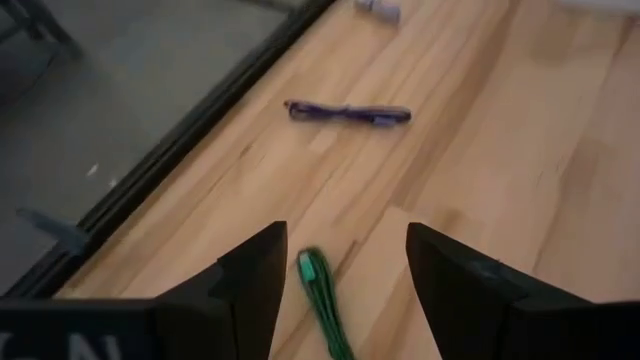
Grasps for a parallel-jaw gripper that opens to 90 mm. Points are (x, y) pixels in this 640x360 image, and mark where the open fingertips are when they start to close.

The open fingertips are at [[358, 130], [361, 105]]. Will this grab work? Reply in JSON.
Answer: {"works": true}

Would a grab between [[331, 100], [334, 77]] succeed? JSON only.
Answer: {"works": false, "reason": "misses"}

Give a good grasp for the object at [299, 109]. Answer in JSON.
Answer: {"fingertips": [[345, 103], [345, 129]]}

